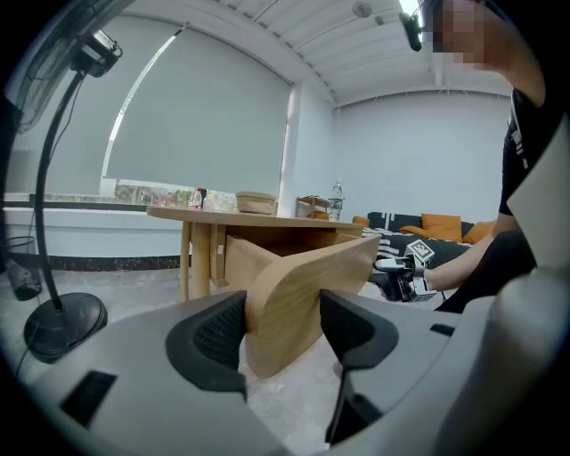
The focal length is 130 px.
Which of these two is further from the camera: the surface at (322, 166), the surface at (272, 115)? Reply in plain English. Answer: Ranking the surface at (322, 166) and the surface at (272, 115) by depth, the farther comes out as the surface at (322, 166).
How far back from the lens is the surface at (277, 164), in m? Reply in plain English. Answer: The range from the camera to the surface at (277, 164) is 1.82 m.
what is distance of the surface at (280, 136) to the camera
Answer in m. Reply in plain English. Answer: From where the picture was taken, the surface at (280, 136) is about 1.79 m away.
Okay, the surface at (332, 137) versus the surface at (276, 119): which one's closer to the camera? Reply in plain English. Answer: The nearer to the camera, of the surface at (332, 137) and the surface at (276, 119), is the surface at (276, 119).
